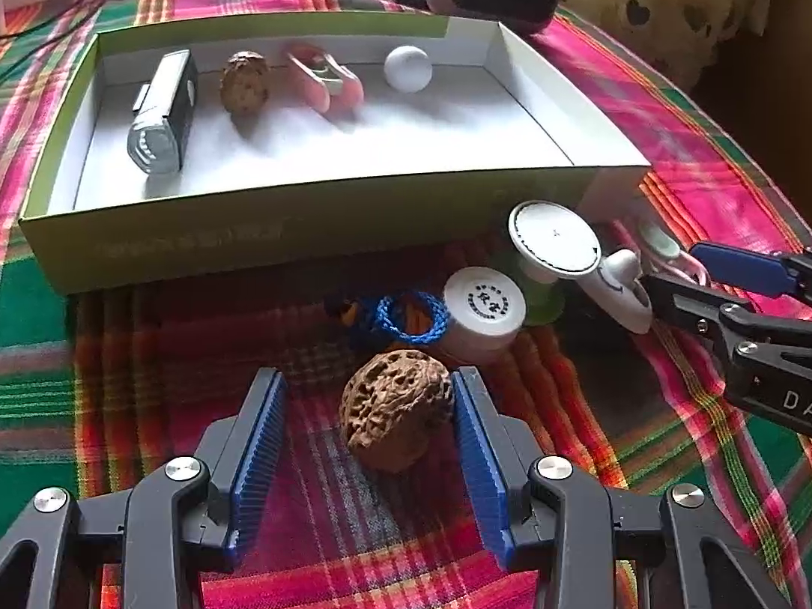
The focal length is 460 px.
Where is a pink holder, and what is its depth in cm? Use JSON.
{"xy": [326, 74], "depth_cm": 22.1}
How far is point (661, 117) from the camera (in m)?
0.307
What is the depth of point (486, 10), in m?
0.325
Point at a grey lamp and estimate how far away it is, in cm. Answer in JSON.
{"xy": [162, 112], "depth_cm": 15.9}
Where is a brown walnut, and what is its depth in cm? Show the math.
Pixel: (397, 413)
Edges: (352, 376), (431, 437)
Size in the image = sqrt((431 - 352)^2 + (437 - 376)^2) = 100 px
Physical size: about 2.5 cm
Distance = focal length * physical size / size in the image = 460 * 2.5 / 100 = 11.5 cm
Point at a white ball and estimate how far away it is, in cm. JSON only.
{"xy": [409, 68], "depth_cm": 23.0}
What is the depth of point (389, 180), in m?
0.138
